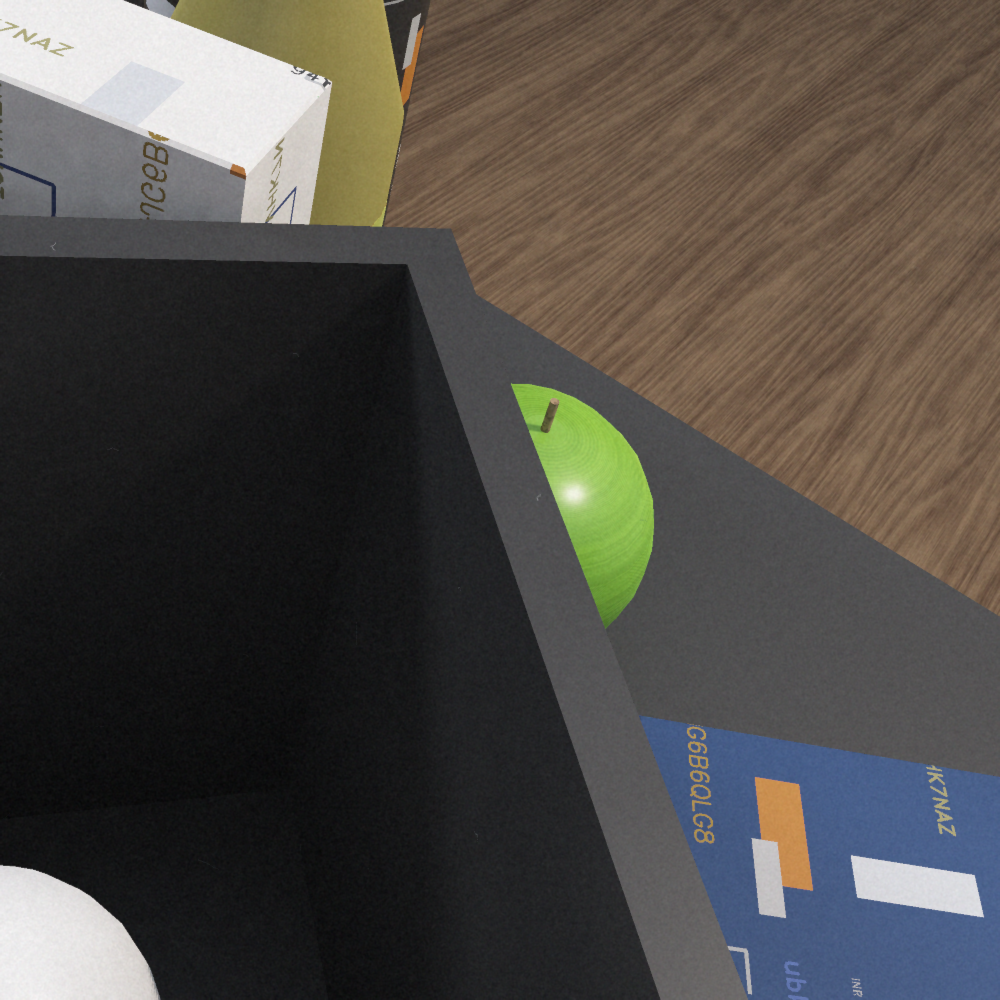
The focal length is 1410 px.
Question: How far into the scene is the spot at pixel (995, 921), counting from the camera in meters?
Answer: 0.306

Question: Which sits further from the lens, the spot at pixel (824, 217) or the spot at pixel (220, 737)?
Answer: spot at pixel (824, 217)

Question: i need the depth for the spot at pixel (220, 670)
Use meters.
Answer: 0.314

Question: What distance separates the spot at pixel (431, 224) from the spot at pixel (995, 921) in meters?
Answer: 1.964

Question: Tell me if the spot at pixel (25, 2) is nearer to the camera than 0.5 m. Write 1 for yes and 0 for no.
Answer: 1

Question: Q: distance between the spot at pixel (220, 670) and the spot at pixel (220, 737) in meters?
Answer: 0.027

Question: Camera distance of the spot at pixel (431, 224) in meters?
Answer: 2.188

